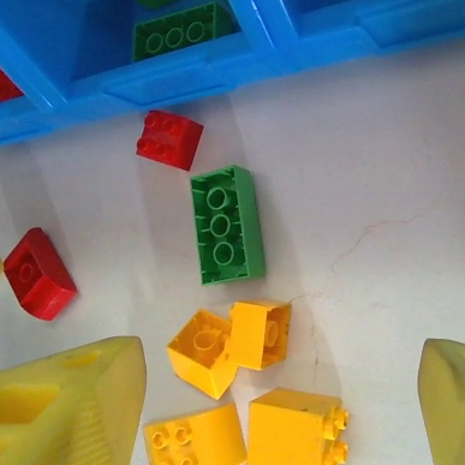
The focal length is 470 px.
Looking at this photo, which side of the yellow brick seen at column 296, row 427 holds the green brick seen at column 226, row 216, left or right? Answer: left
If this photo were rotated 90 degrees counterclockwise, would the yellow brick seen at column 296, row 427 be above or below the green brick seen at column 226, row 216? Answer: above
